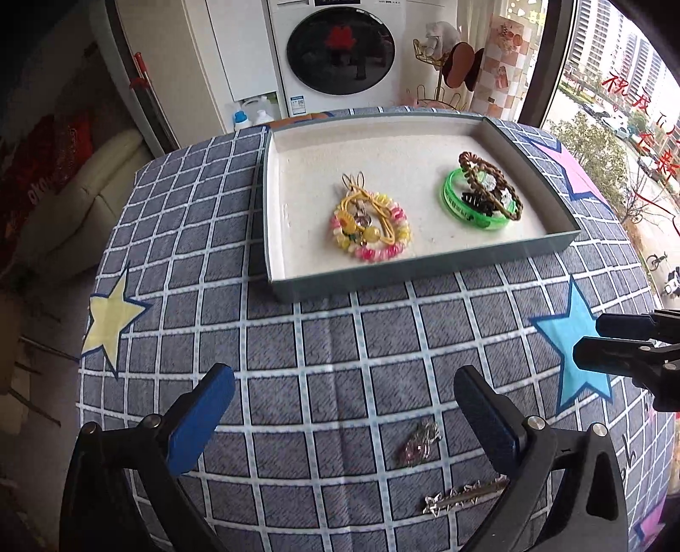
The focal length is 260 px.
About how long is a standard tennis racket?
A standard adult tennis racket is about 69 centimetres (27 inches) long.
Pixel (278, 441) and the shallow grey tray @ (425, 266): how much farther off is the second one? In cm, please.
2.8 centimeters
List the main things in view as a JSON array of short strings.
["checked tablecloth with stars", "shallow box", "beaded bracelets", "green bangle", "brown braided band", "small pink trinket", "silvery hair accessory", "front-loading washing machine", "window", "black gripper jaws"]
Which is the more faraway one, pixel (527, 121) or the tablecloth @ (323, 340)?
Pixel (527, 121)
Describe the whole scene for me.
A robot gripper reaches over a table covered with a grey checked cloth decorated with colourful stars. A shallow box on the table holds two groups of bracelets and bands, while a couple of small shiny accessories lie on the cloth. Behind the table is a front-loading washing machine, and a window on the right looks out on a street and tall buildings.
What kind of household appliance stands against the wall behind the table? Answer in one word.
Washer
